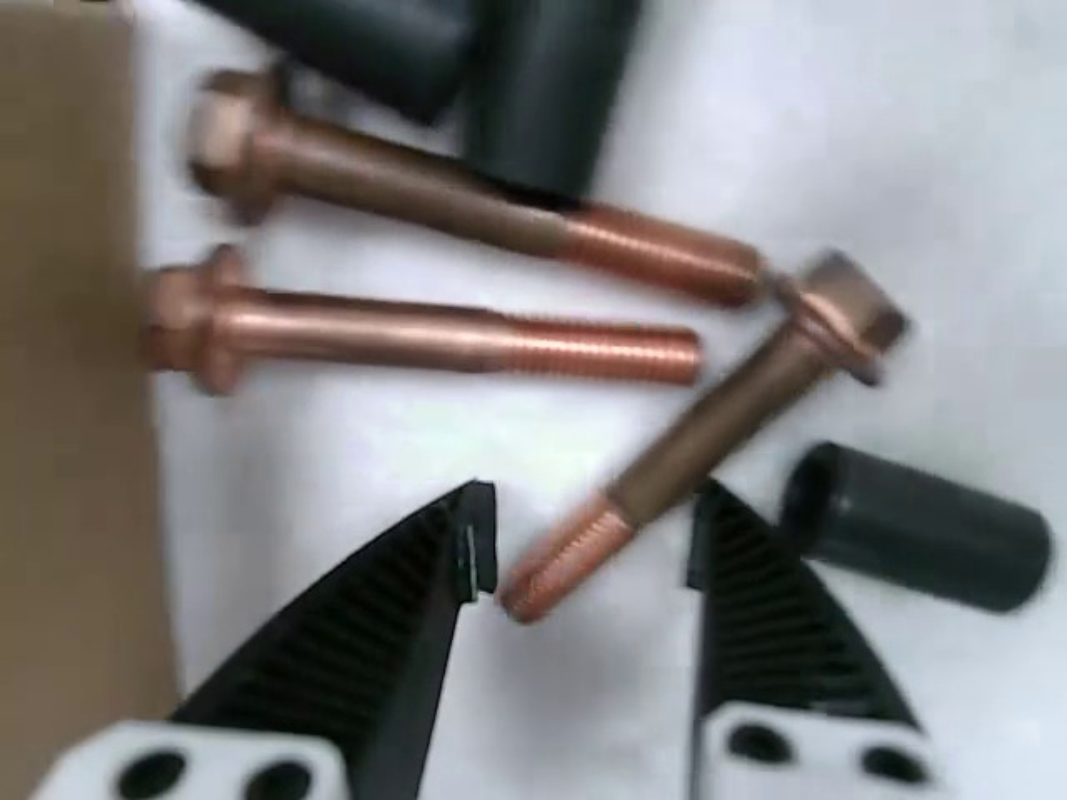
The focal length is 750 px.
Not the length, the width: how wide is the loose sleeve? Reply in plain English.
About 18 millimetres across.
